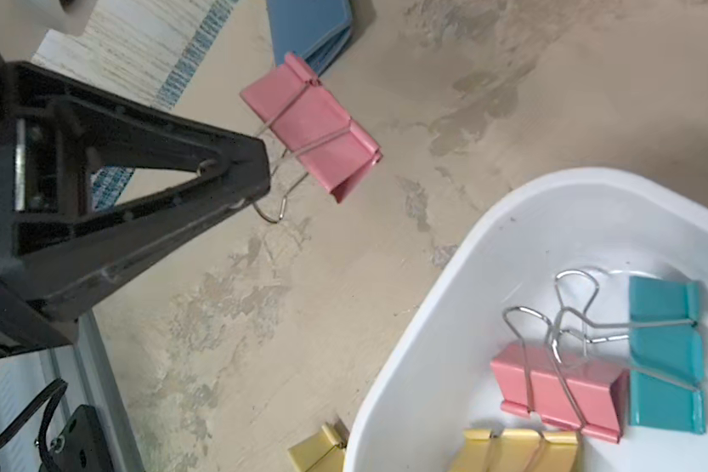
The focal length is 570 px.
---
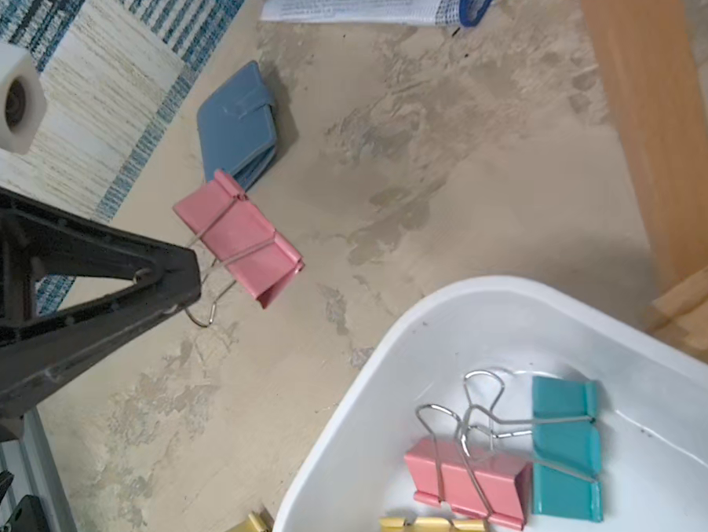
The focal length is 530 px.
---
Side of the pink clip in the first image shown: right.
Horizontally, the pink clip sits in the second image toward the right.
